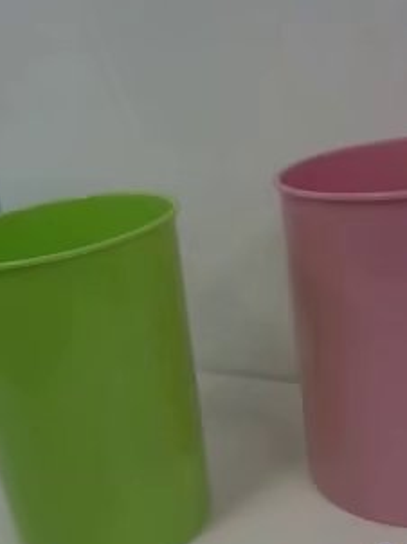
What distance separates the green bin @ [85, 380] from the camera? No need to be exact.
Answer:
39cm.
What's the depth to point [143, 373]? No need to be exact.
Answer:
41cm.
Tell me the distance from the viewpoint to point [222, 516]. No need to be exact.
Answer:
49cm.
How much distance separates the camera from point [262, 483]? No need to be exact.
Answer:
52cm.
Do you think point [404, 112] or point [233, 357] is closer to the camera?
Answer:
Point [404, 112].
